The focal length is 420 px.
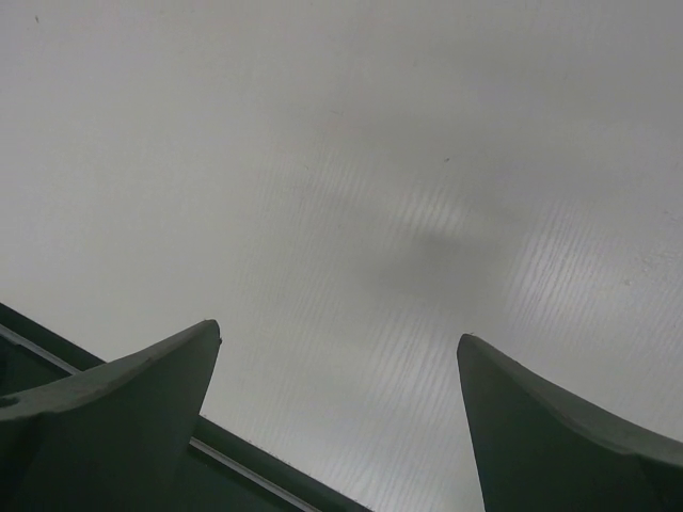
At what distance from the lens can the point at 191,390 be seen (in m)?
0.121

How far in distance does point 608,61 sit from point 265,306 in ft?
0.971

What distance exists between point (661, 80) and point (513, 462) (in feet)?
0.896

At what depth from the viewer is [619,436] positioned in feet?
0.244

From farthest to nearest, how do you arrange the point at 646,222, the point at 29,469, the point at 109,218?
the point at 109,218 → the point at 646,222 → the point at 29,469

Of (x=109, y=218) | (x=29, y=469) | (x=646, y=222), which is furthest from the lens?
(x=109, y=218)

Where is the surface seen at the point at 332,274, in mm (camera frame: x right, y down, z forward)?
(-11, 1, 314)

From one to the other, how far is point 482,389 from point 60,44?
17.49 inches

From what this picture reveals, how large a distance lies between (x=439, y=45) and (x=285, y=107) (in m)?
0.119

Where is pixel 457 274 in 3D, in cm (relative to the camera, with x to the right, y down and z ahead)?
(7.9, 0.1, 29.1)

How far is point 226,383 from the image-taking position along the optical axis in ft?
1.150

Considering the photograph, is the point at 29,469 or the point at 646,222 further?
the point at 646,222

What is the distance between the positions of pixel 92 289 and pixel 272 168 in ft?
0.700

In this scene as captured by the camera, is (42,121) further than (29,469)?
Yes

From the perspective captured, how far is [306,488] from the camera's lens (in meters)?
0.321

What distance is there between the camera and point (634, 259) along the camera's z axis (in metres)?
0.263

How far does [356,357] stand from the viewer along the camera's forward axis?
1.046ft

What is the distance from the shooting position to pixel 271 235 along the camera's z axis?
32.1 centimetres

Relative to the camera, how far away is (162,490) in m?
0.108

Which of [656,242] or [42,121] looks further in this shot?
[42,121]

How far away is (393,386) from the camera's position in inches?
12.42

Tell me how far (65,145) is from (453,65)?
342 mm

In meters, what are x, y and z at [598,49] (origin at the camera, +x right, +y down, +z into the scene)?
(0.161, -0.145, 0.253)
